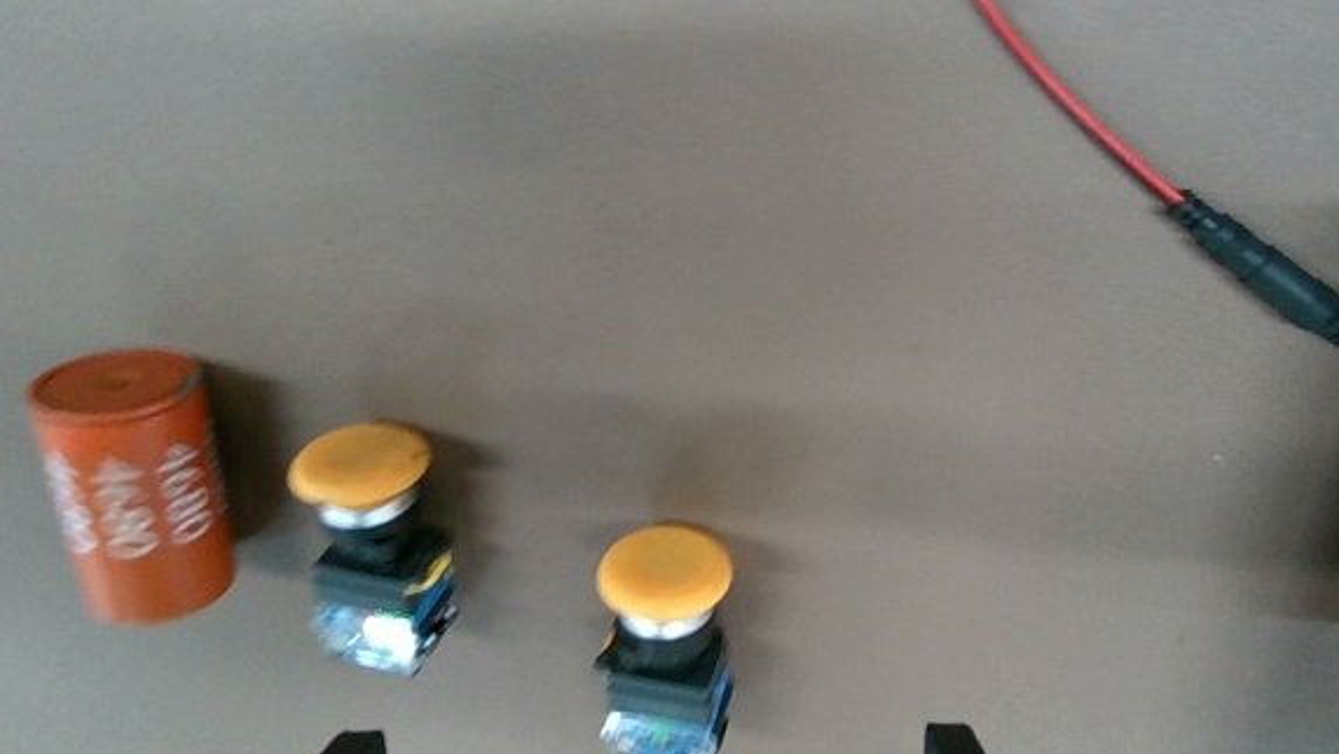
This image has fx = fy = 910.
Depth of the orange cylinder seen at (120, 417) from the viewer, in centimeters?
I'd say 26.5 centimeters.
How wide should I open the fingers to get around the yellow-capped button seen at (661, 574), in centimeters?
I'd say 3.9 centimeters.
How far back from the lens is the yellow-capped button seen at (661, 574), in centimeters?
Roughly 26.3 centimeters from the viewpoint.
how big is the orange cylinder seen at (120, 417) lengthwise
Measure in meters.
Maybe 0.089 meters.
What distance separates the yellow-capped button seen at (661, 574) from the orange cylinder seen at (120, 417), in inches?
They're about 6.5 inches apart.
